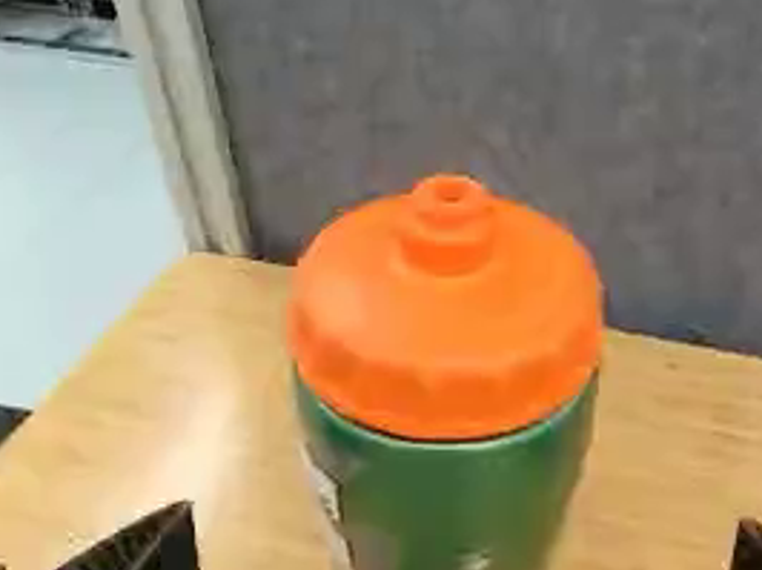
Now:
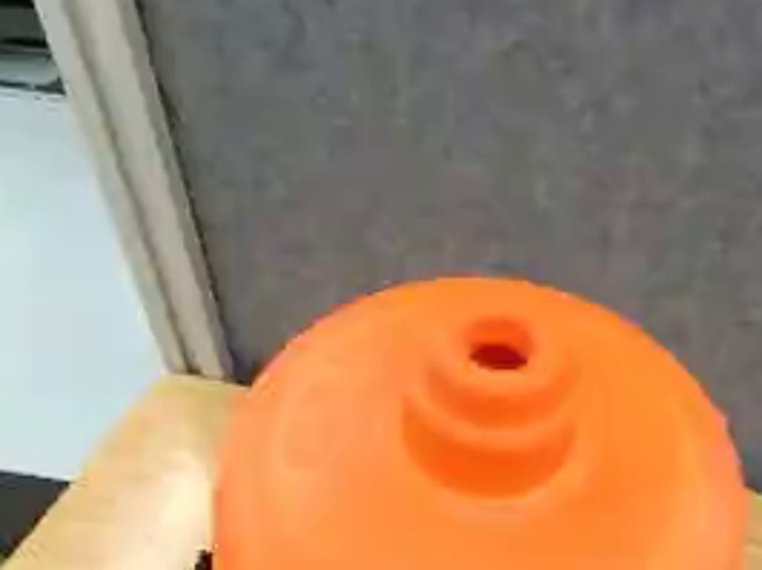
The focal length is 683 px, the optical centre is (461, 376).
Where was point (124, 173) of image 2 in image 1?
[151, 31]
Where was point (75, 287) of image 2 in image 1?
[87, 237]
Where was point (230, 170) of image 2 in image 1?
[254, 27]
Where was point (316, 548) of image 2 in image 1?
moved
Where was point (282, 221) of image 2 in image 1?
[304, 82]
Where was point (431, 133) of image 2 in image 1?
out of view
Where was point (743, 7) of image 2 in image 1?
out of view
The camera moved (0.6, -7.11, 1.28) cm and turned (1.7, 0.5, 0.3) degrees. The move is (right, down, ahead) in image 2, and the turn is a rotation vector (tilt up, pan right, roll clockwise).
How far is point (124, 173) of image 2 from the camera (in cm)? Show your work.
In image 1: (151, 31)
Lens distortion: small
Without the rotation = (151, 31) rotated by (-1.7, -0.5, -0.3) degrees = (147, 56)
Shift in y = 56 - 173 = -117 px
Pixels from centre = 56 - 376 = -320 px
Depth = (focal length · move down - pixels from centre · move ahead) / shift = (683 · (-7.11) - (-320) · 1.28) / (-117) = (-4856.13 - (-409.6)) / (-117) = -4446.53 / (-117) = 38.0 cm
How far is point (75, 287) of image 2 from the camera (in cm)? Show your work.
In image 1: (87, 237)
Lens distortion: small
Without the rotation = (87, 237) rotated by (-1.7, -0.5, -0.3) degrees = (81, 259)
Shift in y = 259 - 287 = -28 px
Pixels from centre = 259 - 376 = -117 px
Depth = (focal length · move down - pixels from centre · move ahead) / shift = (683 · (-7.11) - (-117) · 1.28) / (-28) = (-4856.13 - (-149.76)) / (-28) = -4706.37 / (-28) = 168.1 cm
